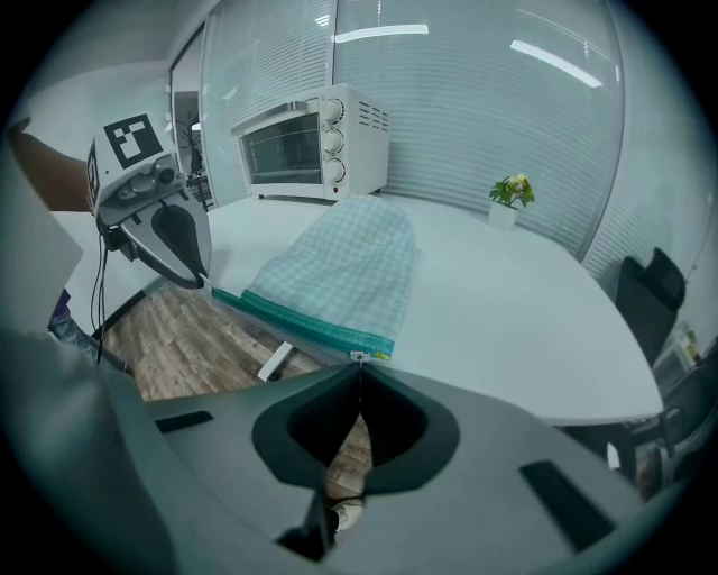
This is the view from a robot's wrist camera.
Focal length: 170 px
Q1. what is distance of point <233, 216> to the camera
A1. roughly 38.6 cm

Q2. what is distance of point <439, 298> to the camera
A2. roughly 16.4 cm

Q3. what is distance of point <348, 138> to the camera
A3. roughly 27.5 cm

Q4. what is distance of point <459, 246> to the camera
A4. roughly 26.3 cm

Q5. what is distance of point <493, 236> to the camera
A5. roughly 32.0 cm

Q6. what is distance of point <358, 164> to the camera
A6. roughly 33.8 cm

